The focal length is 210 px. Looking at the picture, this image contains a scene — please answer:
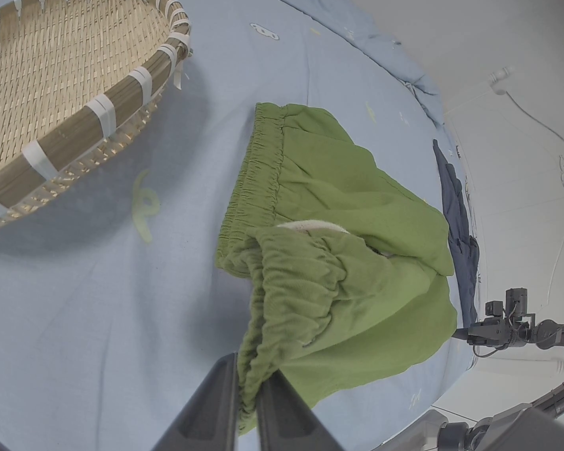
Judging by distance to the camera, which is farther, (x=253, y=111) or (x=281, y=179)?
(x=253, y=111)

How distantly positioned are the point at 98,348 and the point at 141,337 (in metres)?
0.032

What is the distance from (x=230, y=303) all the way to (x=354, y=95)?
41.0 centimetres

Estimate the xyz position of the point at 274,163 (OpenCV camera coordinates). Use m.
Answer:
(-0.006, -0.056, 0.183)

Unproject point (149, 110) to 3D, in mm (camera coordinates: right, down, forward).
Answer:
(-72, -69, 95)

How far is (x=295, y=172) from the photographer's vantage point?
19.0 cm

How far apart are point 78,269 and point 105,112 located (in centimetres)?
10.5

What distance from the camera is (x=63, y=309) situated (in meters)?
0.078

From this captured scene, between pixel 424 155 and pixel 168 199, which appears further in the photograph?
pixel 424 155

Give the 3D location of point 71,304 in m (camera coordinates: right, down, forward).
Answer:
(-0.136, 0.048, 0.083)

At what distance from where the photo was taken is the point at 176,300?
0.409 feet

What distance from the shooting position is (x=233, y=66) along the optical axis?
212mm

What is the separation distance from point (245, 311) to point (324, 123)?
0.207m

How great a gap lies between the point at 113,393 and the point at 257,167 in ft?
0.689

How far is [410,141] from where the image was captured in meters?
0.463

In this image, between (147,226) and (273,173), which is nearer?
(147,226)

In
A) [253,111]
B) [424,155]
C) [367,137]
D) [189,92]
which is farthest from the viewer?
[424,155]

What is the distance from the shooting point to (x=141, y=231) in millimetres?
123

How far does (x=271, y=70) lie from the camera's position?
24.5 cm

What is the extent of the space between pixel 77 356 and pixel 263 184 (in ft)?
0.633

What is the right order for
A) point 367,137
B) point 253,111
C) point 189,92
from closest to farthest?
point 189,92
point 253,111
point 367,137

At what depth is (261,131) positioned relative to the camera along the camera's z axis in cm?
18.8

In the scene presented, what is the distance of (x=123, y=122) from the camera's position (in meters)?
0.070
